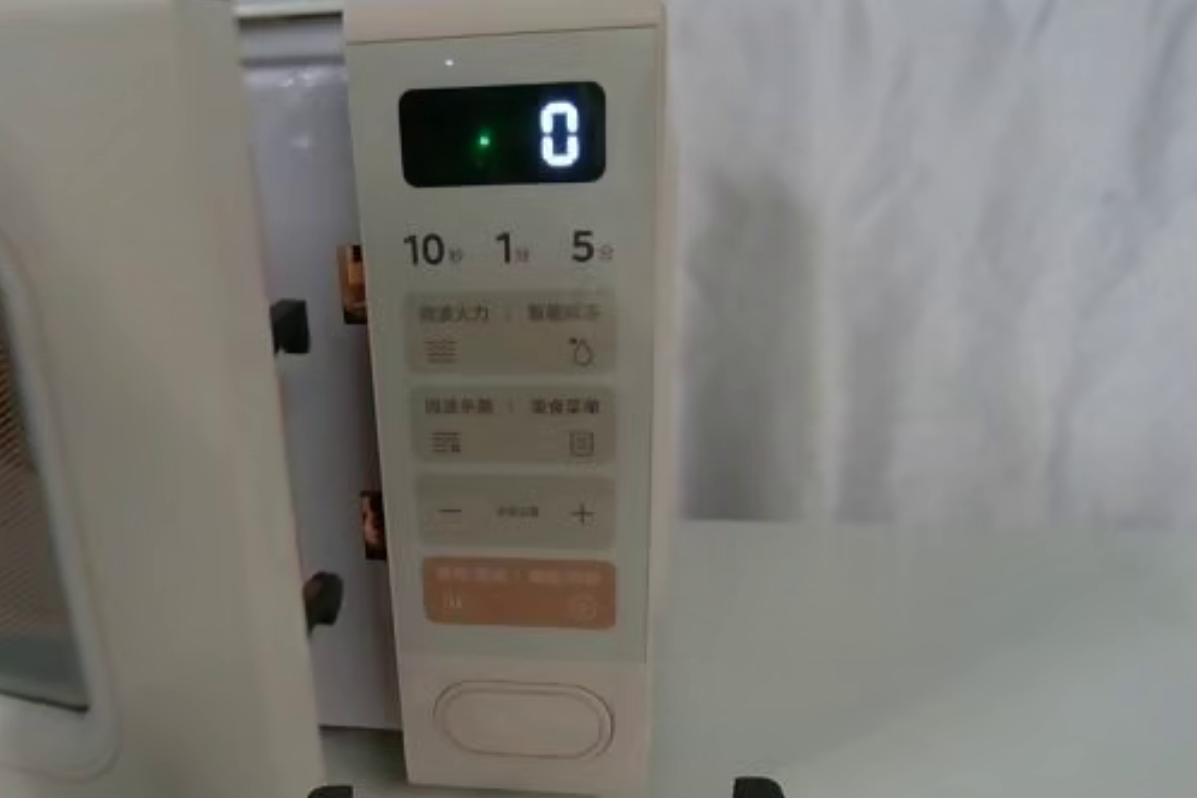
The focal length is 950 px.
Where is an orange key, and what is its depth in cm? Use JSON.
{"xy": [520, 597], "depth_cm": 29.0}
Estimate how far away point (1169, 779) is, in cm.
33.4
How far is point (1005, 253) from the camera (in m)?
0.572
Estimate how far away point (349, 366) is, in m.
0.274
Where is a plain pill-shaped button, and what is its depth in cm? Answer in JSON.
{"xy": [525, 717], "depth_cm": 30.6}
